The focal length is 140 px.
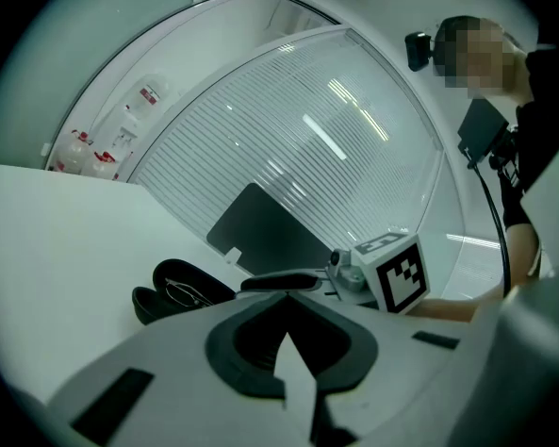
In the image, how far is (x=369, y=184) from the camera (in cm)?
53.9

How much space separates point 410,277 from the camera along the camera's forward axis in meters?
0.09

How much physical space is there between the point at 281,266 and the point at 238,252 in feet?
0.48

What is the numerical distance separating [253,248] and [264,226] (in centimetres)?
7.6

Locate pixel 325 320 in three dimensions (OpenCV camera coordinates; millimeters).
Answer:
(24, 50, 63)

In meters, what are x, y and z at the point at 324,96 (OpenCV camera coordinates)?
(0.185, -0.537, 0.467)

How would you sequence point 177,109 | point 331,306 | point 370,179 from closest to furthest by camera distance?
point 331,306
point 177,109
point 370,179

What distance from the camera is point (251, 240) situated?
16.74 inches

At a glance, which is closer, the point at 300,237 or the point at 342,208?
the point at 300,237

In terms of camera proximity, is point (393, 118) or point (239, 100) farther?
point (393, 118)

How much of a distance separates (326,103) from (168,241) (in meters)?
0.73

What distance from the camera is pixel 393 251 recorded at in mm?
91

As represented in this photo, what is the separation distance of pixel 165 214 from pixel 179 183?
0.356 feet

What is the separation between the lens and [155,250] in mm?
234

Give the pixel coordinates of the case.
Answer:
(167, 295)

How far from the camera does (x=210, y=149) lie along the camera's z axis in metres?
0.41

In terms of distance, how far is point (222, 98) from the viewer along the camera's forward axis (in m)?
0.39

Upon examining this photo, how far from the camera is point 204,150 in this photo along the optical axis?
0.41 m
